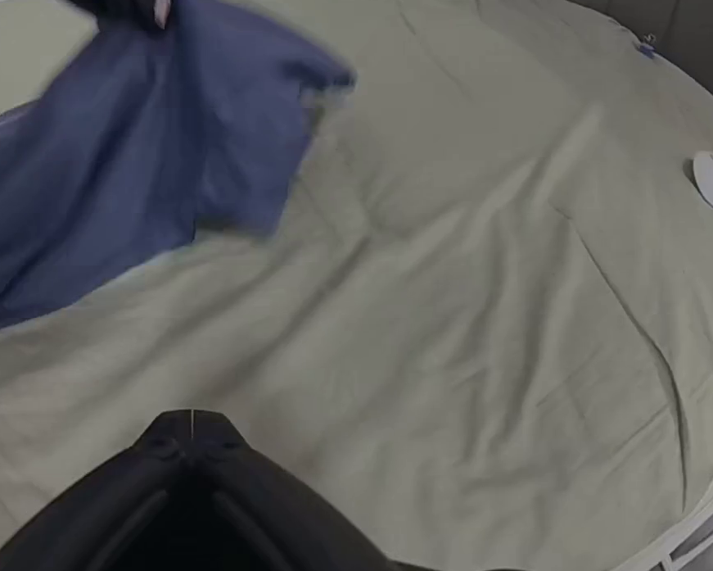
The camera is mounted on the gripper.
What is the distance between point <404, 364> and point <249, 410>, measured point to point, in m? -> 0.089 m.
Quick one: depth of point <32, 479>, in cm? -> 17.3 cm.
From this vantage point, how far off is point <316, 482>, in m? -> 0.212 m.
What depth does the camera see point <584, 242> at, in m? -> 0.360 m.
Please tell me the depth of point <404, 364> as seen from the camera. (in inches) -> 10.4 in.
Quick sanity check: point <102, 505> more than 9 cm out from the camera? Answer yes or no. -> No.
